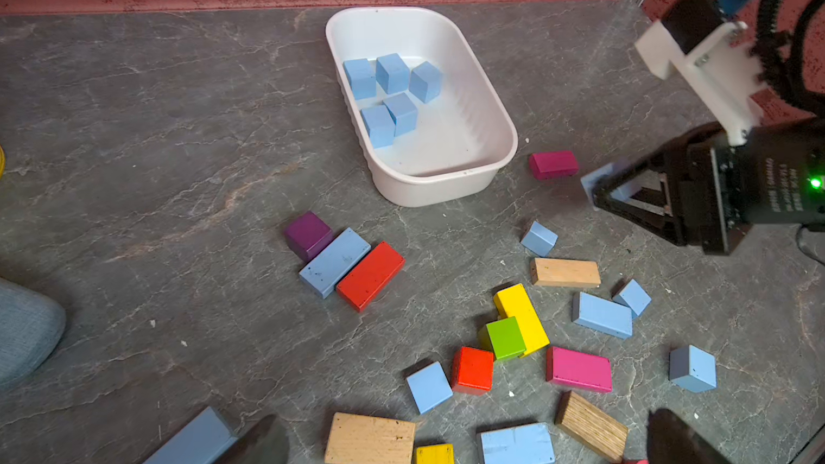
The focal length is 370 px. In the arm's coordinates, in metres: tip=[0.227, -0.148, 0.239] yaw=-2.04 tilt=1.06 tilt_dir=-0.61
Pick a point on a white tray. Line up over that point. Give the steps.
White tray: pixel (445, 183)
Going straight down, the gripper lands at: (396, 459)
Error right in the image: about 0.022 m
Error up in the image: about 0.213 m
Image right, in the arm's axes = (cos(yaw), sin(yaw)) = (cos(-2.04), sin(-2.04)) = (-0.452, -0.892)
Image up, in the arm's axes = (-sin(yaw), cos(yaw)) = (0.892, -0.452)
Move = error right * image right + error up * image up = 0.022 * (-0.452, -0.892) + 0.213 * (0.892, -0.452) = (0.180, -0.116) m
Goal = tip + move = (0.227, -0.148) + (0.180, -0.116) = (0.407, -0.264) m
Length of the move = sqrt(0.180^2 + (-0.116)^2) = 0.214 m
Lined up before the move (within 0.02 m)? 0.214 >= 0.02, so no
